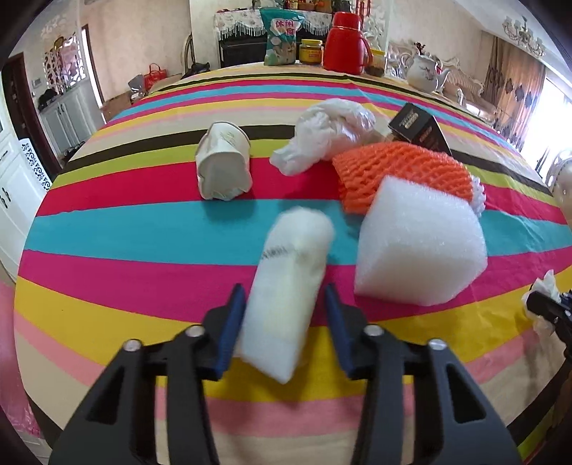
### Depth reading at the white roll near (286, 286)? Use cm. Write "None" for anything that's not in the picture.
10.5

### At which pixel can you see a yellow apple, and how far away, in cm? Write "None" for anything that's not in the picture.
None

